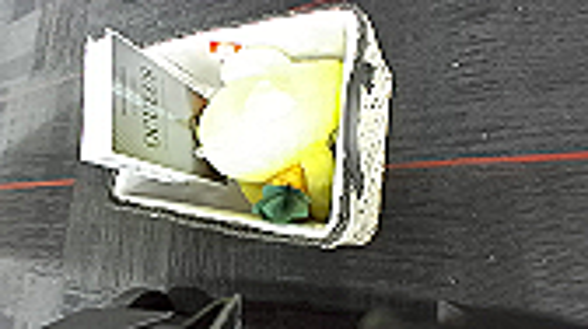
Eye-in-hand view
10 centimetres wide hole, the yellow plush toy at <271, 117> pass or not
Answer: no
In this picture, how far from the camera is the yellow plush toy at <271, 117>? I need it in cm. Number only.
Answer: 37.0
